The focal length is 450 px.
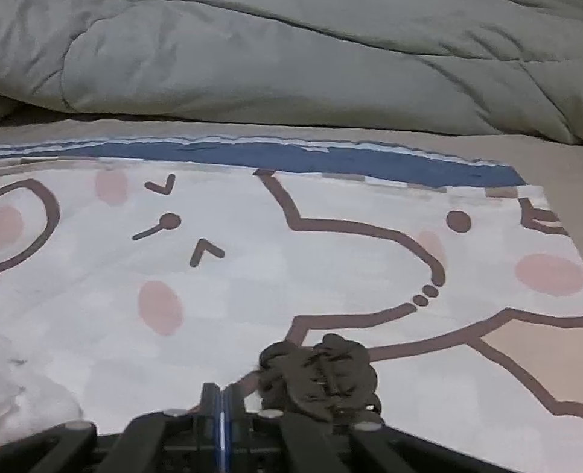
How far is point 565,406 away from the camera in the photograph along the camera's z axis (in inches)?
9.42

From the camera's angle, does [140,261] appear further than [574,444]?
Yes

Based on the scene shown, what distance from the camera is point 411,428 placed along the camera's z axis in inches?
9.04

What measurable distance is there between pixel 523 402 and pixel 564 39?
577mm

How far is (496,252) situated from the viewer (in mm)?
352

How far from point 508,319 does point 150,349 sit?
0.249 m

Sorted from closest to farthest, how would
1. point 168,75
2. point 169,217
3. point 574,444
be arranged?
1. point 574,444
2. point 169,217
3. point 168,75

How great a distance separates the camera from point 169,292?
29.1cm

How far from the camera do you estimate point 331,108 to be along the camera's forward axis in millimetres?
525

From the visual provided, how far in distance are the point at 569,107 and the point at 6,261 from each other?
708 millimetres

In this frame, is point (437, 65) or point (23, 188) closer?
point (23, 188)

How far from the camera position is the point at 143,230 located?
1.070 ft

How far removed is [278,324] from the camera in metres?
0.282

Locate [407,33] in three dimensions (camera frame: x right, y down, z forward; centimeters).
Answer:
(15.5, -26.1, 52.6)

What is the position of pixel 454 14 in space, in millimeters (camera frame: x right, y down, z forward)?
(231, -304, 535)

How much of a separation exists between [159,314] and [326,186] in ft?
0.584

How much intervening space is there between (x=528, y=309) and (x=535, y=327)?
0.67 inches

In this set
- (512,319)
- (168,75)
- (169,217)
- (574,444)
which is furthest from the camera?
(168,75)

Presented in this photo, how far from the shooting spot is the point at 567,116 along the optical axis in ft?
1.837

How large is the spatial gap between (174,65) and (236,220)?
274 mm

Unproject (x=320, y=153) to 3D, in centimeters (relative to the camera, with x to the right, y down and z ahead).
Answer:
(3.0, -8.2, 44.5)

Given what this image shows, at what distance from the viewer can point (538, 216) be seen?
14.78 inches

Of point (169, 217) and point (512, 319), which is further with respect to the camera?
point (169, 217)
